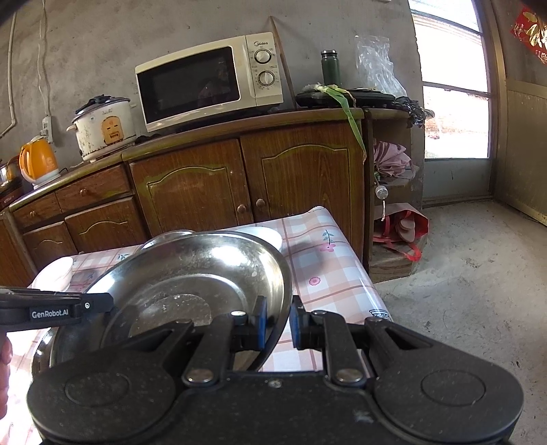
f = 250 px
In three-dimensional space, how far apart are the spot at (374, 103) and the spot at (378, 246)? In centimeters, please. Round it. 61 centimeters
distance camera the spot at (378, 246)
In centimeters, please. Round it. 106 centimeters
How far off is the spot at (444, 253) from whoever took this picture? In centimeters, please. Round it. 110 centimeters
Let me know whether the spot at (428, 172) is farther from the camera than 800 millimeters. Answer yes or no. yes
